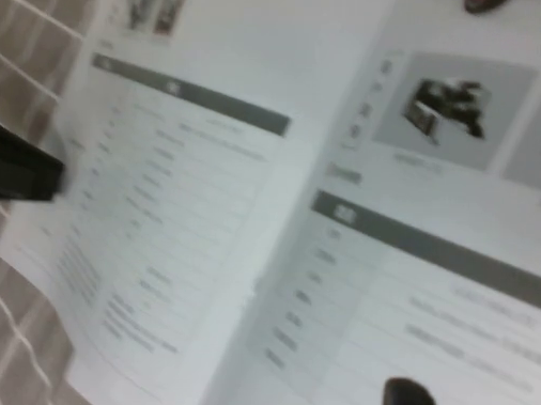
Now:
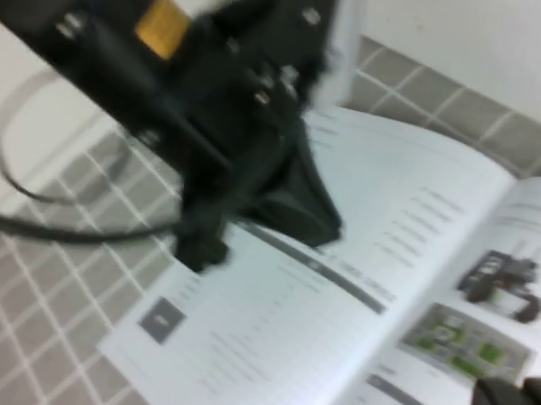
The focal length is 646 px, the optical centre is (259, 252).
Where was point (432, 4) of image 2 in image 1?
out of view
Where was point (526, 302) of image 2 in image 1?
out of view
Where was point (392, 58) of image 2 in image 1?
out of view
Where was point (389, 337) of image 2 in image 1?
[330, 105]
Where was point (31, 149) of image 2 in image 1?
out of view
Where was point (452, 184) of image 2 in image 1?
out of view
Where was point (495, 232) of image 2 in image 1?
out of view
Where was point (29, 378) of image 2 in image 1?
out of view
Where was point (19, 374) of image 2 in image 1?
out of view
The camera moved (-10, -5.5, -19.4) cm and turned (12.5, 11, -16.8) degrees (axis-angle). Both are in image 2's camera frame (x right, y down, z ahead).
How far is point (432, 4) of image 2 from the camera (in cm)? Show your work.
Match in image 1: out of view, so can't triangulate
Depth by eye ≈ 48.4 cm
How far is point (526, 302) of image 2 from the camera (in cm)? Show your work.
Match in image 1: out of view, so can't triangulate
Depth by eye ≈ 39.0 cm
